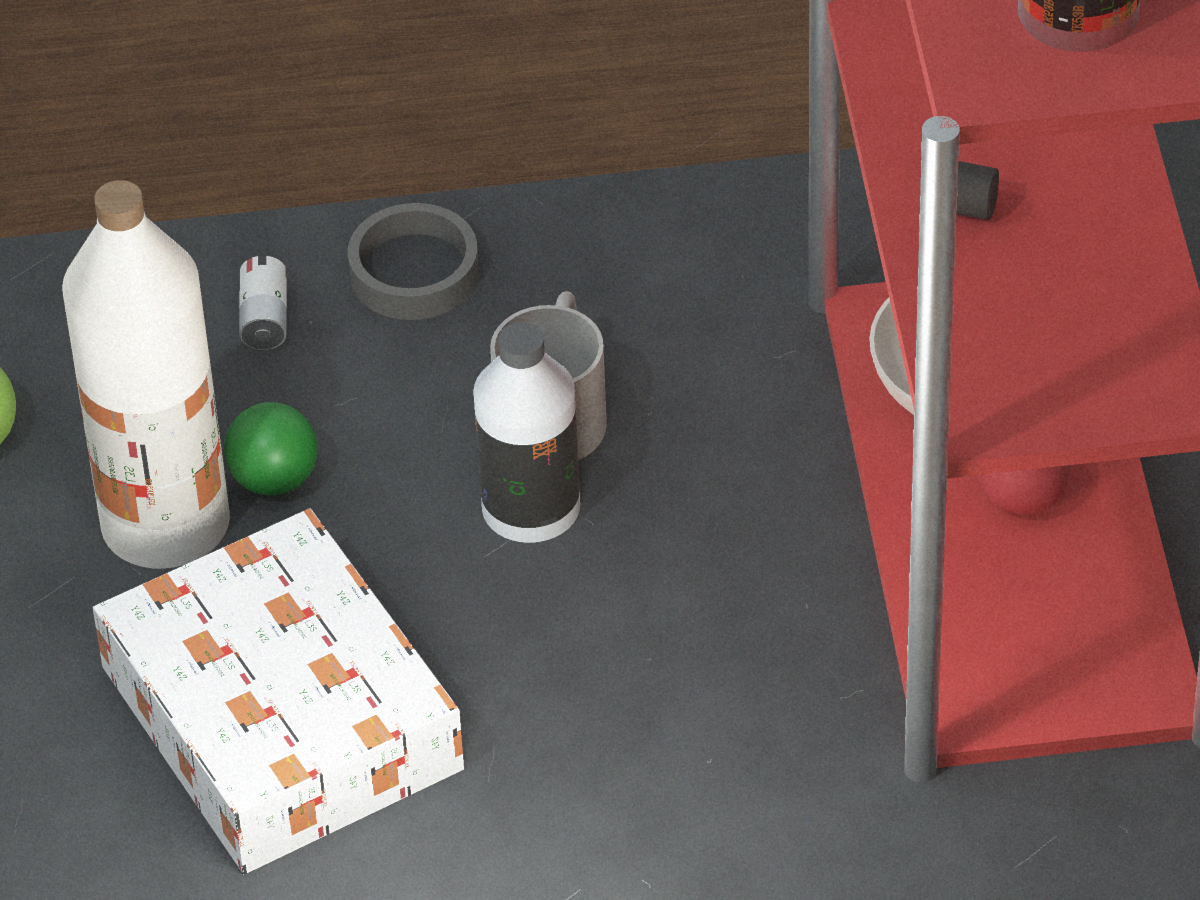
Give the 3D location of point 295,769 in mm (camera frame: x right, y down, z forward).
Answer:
(-193, 202, 3088)

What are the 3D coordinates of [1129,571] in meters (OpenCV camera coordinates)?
(0.352, 0.081, 3.243)

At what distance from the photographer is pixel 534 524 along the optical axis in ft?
10.76

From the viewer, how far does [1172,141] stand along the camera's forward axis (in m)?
3.53

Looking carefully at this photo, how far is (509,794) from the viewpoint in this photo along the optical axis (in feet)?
10.34

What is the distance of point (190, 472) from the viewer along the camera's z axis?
3.23 m

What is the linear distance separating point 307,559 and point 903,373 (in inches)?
17.50

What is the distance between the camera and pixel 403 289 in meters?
3.42

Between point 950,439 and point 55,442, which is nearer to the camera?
point 950,439

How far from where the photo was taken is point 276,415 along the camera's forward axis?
3292mm

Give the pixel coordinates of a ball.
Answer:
(270, 448)

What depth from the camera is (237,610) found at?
3.18m

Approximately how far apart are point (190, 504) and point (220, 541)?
6.0 cm

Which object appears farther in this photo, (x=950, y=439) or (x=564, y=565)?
(x=564, y=565)

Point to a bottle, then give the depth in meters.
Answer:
(527, 439), 3.215 meters

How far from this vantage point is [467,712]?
125.86 inches

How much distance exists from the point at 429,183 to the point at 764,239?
1417mm

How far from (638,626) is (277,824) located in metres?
0.30
